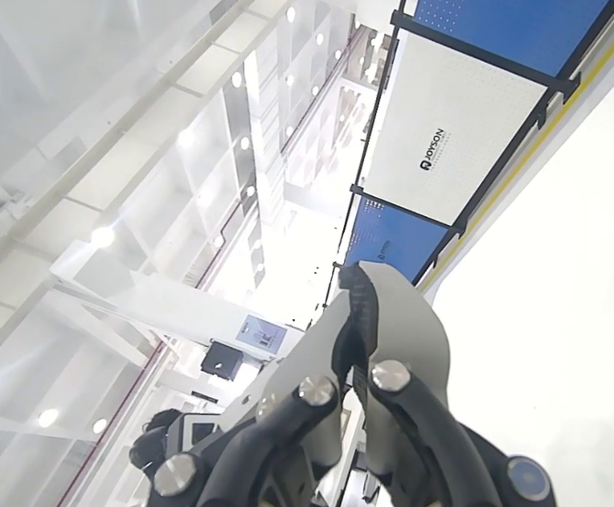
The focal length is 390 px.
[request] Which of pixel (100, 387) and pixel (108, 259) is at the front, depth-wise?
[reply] Pixel (108, 259).
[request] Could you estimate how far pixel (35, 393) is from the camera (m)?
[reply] Around 6.69 m.
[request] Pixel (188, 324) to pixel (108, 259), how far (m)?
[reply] Around 1.53 m.
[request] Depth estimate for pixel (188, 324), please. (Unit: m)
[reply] Around 5.80 m.
